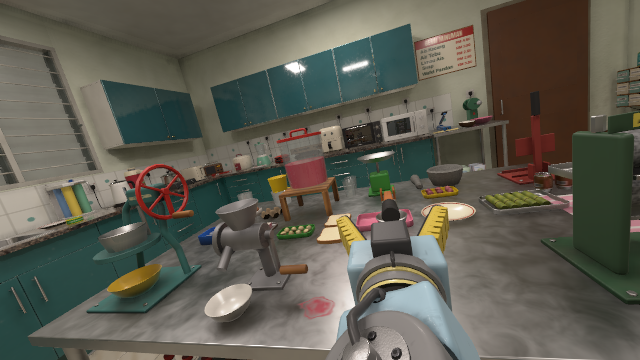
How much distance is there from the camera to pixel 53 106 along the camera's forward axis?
2108 mm

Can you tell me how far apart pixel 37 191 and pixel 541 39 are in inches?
193.11

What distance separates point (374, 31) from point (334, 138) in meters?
1.389

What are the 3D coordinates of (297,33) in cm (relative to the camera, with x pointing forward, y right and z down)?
(301.0, -29.3, -190.7)

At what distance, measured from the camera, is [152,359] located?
1.477 meters

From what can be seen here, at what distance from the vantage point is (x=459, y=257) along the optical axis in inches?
22.99

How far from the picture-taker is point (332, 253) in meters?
0.737

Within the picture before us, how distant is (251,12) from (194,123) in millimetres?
1588

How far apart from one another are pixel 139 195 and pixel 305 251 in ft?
1.730

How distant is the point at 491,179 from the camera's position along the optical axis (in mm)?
1090

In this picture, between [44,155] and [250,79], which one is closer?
[44,155]

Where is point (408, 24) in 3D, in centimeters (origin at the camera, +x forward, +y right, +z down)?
(245.5, 94.0, -165.1)

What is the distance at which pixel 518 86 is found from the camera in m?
2.563

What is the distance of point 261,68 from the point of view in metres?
3.225

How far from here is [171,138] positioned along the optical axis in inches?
110.87

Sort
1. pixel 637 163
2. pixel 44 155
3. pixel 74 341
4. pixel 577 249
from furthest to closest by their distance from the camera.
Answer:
pixel 44 155
pixel 74 341
pixel 577 249
pixel 637 163

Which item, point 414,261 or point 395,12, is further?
point 395,12

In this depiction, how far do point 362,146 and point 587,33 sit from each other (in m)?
2.480

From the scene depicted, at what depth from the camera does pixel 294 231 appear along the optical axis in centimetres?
95.9

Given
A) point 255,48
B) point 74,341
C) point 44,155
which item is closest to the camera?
point 74,341

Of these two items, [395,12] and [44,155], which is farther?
[395,12]

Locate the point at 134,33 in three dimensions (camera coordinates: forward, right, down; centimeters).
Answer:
(262.4, -210.5, -166.3)

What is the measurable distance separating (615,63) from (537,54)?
0.738 metres
